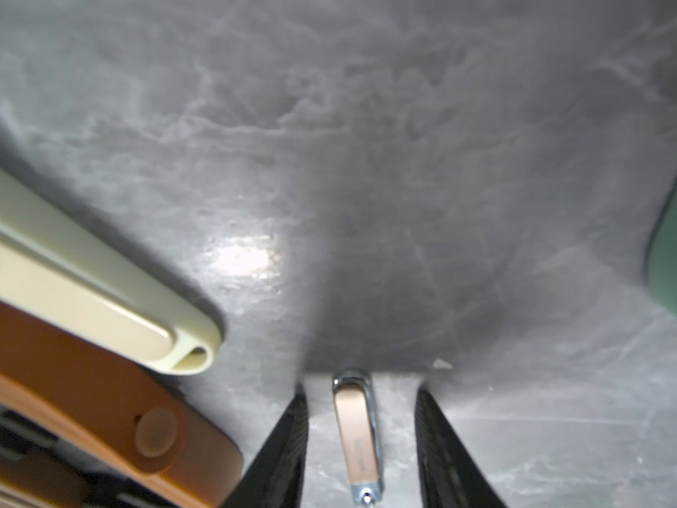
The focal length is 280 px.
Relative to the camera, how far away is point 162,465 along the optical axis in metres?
0.08

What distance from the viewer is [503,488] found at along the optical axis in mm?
121

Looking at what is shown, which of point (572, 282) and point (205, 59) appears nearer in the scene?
point (205, 59)

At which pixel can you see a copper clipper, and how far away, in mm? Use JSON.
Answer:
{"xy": [357, 432], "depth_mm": 93}

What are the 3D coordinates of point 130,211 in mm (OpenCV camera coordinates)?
(-46, -9, 64)

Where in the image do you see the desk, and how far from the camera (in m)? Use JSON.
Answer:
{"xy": [374, 153], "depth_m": 0.057}

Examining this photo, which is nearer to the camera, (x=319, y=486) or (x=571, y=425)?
(x=571, y=425)

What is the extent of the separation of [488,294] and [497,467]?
8.4 cm

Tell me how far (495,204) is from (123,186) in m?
0.08

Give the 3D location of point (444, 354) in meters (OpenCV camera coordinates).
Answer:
(0.031, 0.028, 0.084)

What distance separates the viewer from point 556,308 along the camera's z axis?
0.07 meters

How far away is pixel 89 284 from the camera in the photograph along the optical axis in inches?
2.49

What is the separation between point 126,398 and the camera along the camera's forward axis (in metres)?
0.08

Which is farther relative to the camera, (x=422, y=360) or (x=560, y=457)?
(x=560, y=457)

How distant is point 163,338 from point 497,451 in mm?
121

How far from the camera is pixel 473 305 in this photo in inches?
2.95

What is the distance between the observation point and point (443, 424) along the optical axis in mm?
77

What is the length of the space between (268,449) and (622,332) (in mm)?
103

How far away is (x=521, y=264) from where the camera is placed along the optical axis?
69 millimetres
